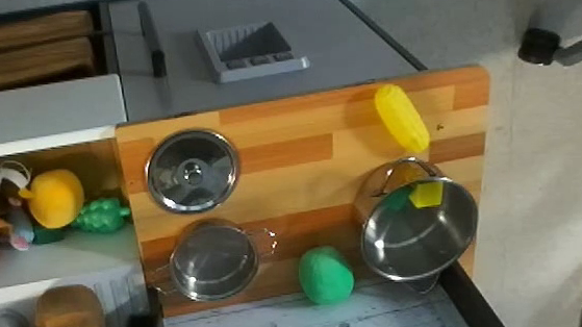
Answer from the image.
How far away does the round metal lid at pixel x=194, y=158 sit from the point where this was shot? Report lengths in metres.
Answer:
Depth: 0.778 m.
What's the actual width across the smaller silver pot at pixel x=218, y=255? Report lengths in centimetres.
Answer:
I'd estimate 9.4 cm.
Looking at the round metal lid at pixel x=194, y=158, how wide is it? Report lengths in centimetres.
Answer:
My estimate is 9.4 cm.
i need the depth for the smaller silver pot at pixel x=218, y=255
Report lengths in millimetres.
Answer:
Roughly 832 mm.
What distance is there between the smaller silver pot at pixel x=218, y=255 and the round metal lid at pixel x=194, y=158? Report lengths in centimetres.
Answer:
Roughly 11.4 cm.
